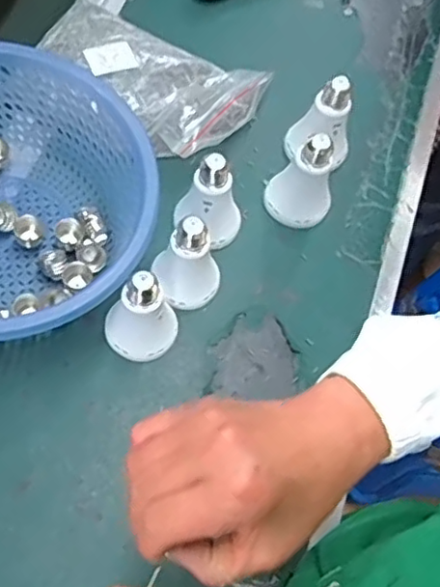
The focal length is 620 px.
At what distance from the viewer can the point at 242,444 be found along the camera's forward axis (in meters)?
0.259

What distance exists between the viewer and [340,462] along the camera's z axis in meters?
0.280

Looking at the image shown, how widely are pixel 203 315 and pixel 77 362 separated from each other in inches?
4.87

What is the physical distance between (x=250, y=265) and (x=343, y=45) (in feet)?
1.085

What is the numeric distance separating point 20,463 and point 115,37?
1.504 ft

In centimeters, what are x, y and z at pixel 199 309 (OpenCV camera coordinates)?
(-2.1, 1.7, 58.2)

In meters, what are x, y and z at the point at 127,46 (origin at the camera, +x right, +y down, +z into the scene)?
(-0.100, -0.256, 0.680)

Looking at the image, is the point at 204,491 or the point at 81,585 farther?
the point at 81,585

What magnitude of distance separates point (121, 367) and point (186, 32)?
47.7 centimetres

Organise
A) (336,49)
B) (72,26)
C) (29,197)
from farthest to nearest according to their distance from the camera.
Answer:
(336,49) → (72,26) → (29,197)

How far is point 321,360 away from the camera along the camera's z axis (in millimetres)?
576

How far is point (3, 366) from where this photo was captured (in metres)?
0.532

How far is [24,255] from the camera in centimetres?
58.2

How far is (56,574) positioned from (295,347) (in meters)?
0.288

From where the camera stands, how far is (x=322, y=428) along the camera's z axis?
28.7 centimetres

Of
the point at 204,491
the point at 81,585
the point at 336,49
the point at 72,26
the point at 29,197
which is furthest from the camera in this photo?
the point at 336,49

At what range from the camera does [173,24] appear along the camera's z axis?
81.4 cm

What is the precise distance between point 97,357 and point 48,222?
0.498ft

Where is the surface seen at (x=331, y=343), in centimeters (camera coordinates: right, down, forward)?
(10.1, 4.8, 58.7)

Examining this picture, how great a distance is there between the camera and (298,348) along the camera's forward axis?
58.1cm

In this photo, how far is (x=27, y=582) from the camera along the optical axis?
0.455 metres

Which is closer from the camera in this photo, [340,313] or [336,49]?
[340,313]

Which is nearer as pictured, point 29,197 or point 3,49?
point 3,49
